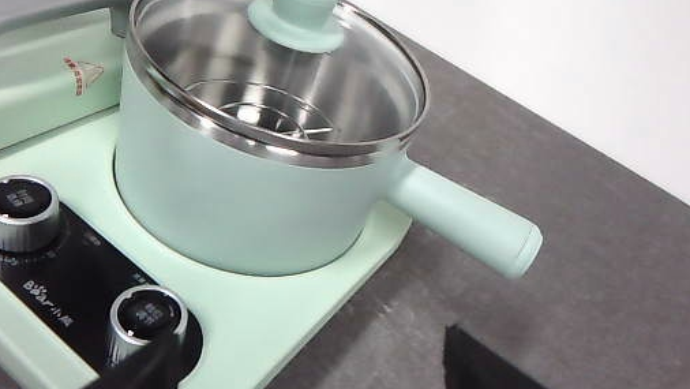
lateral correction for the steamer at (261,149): Left
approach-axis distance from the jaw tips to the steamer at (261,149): 15 centimetres
